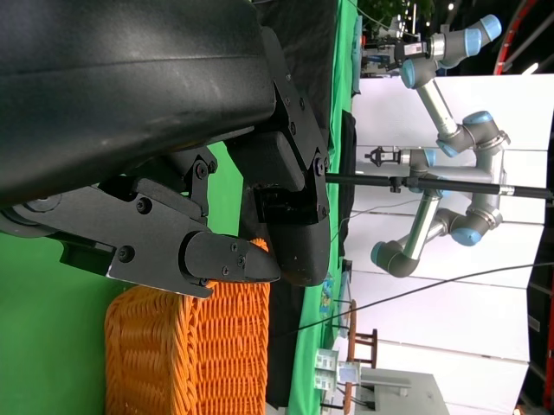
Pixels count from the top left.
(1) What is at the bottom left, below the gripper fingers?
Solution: It is an orange woven wicker basket.
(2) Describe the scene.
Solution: A black gripper is seen up close over a green surface, with an orange woven basket next to its fingers. In the background, grey robot arms with blue joint caps stand in front of a white wall. The whole view is turned sideways.
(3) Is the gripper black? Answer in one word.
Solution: Yes
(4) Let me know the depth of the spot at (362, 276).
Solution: ~217 centimetres
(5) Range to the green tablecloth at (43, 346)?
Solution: ~21 centimetres
